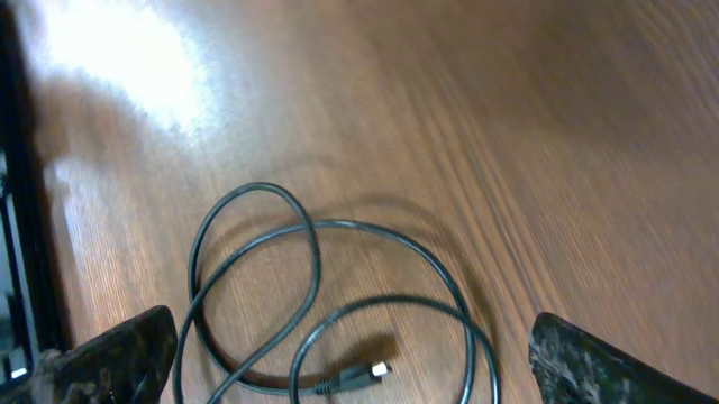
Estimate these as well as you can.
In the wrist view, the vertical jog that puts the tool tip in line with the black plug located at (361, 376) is one hundred thirty-three millimetres down.
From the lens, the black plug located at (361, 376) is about two hundred thirty-eight millimetres away.
